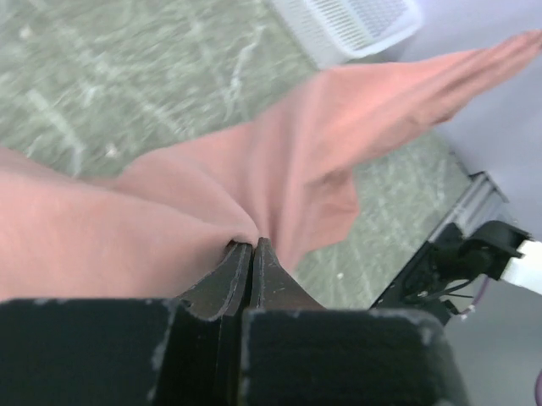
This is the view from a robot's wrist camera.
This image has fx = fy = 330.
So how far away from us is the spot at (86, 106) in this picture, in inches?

The spot at (86, 106) sits about 17.6 inches away.

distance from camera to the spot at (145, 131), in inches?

It's 18.5 inches away.

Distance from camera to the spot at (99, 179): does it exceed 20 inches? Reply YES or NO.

NO

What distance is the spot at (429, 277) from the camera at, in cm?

59.8 centimeters or so.

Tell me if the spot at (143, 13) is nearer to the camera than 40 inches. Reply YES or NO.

YES

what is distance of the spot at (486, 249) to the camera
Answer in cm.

The spot at (486, 249) sits about 50.7 centimeters away.

